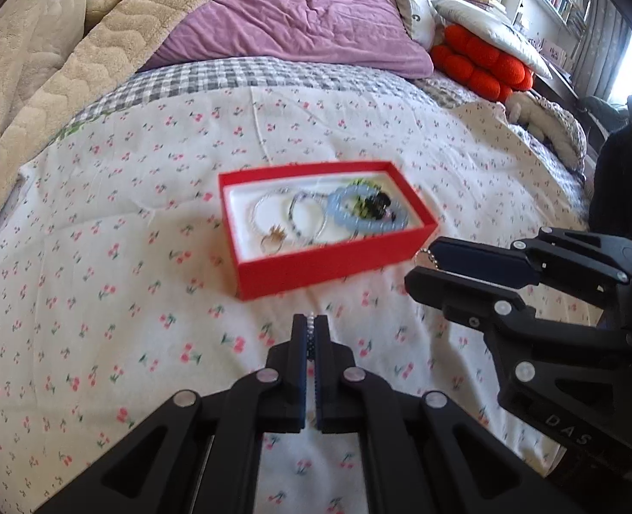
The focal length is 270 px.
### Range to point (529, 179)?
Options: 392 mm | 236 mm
392 mm

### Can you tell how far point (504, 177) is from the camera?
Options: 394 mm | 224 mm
394 mm

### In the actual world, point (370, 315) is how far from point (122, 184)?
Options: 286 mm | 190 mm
286 mm

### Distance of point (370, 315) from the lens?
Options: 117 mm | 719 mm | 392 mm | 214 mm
214 mm

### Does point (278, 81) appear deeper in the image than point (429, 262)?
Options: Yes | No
Yes

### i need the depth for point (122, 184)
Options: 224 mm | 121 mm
224 mm

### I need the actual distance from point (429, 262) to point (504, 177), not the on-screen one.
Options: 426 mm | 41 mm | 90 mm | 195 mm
426 mm

